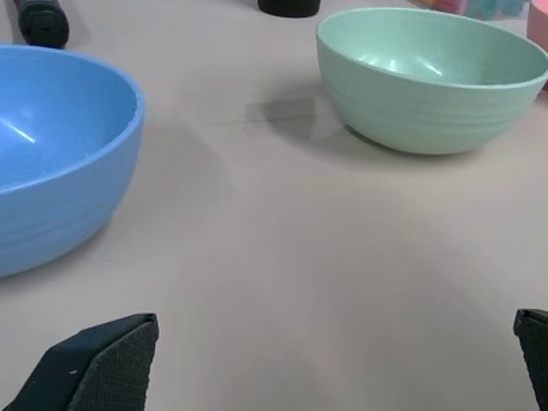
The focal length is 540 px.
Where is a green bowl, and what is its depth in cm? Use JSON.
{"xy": [464, 69], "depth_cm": 34.8}
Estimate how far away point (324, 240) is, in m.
0.25
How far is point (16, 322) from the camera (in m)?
0.20
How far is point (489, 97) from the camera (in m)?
0.26
